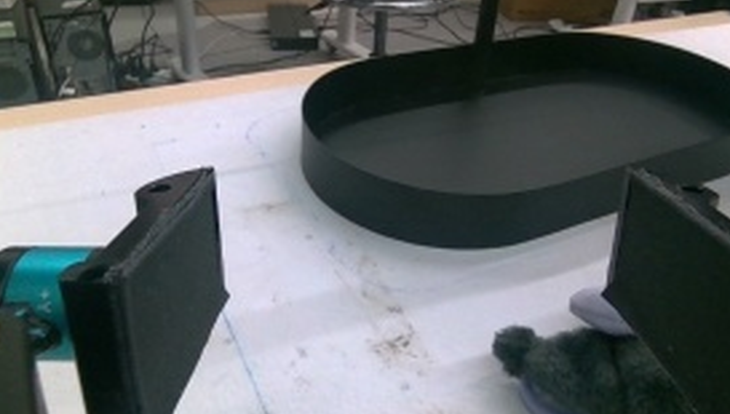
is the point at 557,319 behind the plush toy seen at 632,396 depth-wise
Yes.
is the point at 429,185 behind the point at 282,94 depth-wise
No.
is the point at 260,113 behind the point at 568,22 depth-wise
No.
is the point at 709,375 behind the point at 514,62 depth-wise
No.
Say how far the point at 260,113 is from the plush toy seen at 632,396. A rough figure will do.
Roughly 27 centimeters.
